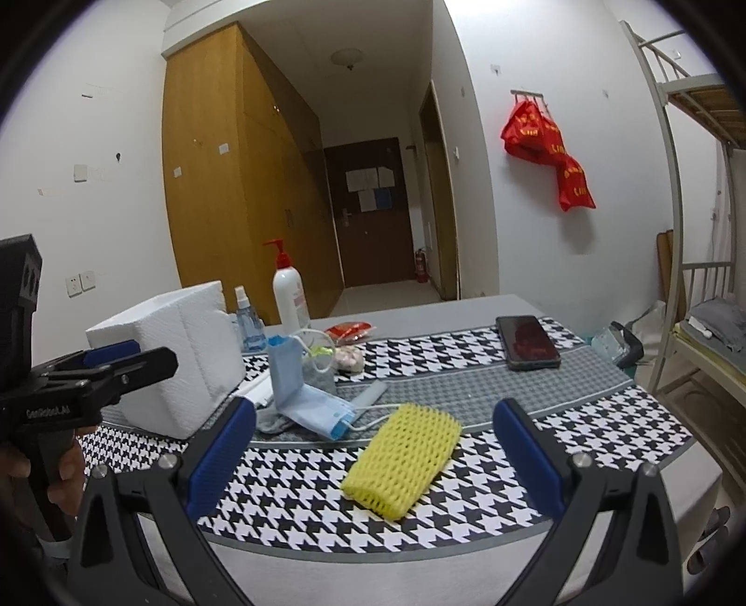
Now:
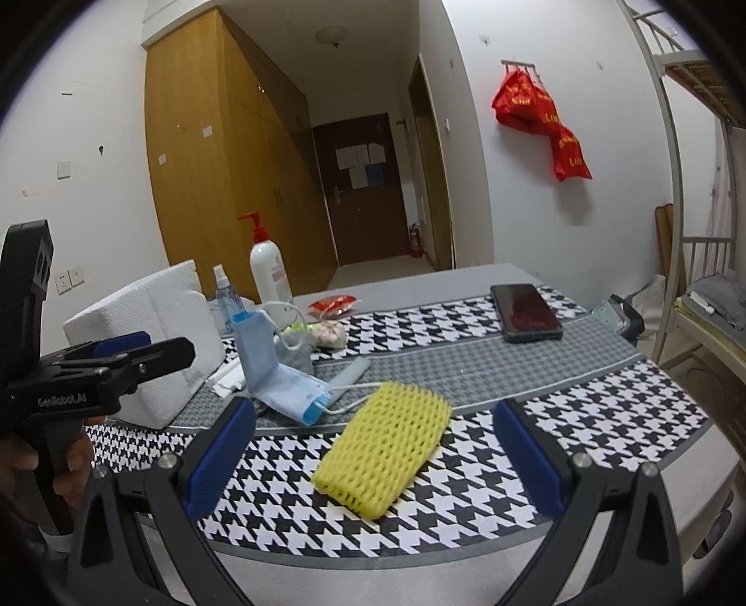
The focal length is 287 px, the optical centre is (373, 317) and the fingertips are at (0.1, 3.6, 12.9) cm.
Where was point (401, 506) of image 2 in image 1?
[419, 508]
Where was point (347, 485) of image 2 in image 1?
[374, 490]
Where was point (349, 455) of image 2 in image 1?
[376, 465]
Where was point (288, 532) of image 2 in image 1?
[318, 532]
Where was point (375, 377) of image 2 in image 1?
[391, 399]
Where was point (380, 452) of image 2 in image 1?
[402, 462]
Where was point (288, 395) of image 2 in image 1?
[315, 413]
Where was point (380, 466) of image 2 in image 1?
[403, 474]
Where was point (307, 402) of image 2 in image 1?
[334, 419]
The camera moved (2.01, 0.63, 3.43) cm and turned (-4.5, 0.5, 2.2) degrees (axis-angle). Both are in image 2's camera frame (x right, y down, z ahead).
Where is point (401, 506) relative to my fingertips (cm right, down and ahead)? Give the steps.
Same point in image 1: (419, 508)
Lens distortion: too large to triangulate
Estimated depth ≈ 15.9 cm
Right of the camera ≈ 1.9 cm
Down from the camera ≈ 12.5 cm
From the fingertips = (right, down, depth) - fingertips = (1.9, 12.5, 15.9) - (0.1, 3.6, 12.9) = (1.8, 8.9, 3.0) cm
Between the fingers? no
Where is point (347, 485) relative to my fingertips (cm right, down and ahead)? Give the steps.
Same point in image 1: (374, 490)
Lens distortion: too large to triangulate
Estimated depth ≈ 14.9 cm
Right of the camera ≈ -1.6 cm
Down from the camera ≈ 10.0 cm
From the fingertips = (right, down, depth) - fingertips = (-1.6, 10.0, 14.9) - (0.1, 3.6, 12.9) = (-1.7, 6.4, 2.0) cm
Between the fingers? no
